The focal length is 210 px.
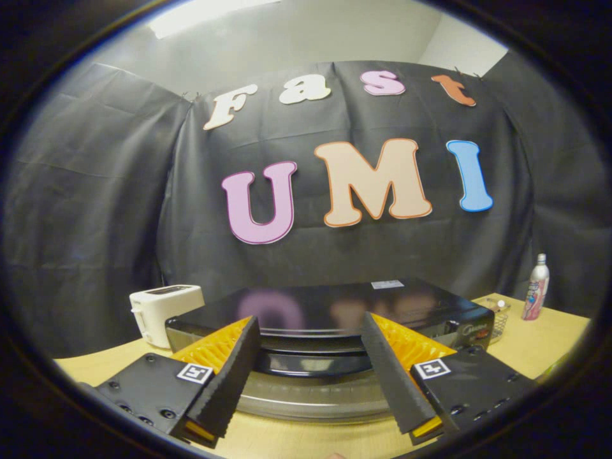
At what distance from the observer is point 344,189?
0.638 meters

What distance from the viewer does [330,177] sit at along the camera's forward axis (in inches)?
25.63

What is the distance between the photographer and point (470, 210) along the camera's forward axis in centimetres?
54.4

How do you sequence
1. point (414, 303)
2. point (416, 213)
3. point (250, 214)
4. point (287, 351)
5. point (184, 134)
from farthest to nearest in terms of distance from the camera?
point (184, 134) → point (250, 214) → point (416, 213) → point (414, 303) → point (287, 351)

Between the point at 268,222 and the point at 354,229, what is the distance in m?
0.286

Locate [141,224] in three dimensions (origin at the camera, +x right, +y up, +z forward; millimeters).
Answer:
(-708, 36, 688)

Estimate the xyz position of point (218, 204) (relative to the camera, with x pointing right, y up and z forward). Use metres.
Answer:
(-0.343, 0.115, 0.762)

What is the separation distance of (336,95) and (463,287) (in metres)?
0.957

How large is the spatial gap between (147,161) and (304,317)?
1.003 m

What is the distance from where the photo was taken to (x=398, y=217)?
1.963 ft

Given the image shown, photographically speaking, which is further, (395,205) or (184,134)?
(184,134)

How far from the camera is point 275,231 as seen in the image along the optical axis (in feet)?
2.273

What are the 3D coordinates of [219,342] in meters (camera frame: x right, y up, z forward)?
(-0.054, -0.078, 0.101)

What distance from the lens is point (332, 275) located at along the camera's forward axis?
0.638 meters

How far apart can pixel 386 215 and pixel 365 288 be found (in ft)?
1.229

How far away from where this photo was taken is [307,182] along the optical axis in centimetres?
67.4

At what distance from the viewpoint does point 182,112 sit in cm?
84.4

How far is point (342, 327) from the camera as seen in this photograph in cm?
16.8

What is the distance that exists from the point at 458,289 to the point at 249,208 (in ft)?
2.641

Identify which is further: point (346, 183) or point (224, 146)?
point (224, 146)

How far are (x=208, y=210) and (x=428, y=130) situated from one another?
913 mm

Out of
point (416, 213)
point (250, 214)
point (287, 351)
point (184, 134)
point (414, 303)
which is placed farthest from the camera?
point (184, 134)

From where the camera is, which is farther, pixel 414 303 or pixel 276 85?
pixel 276 85
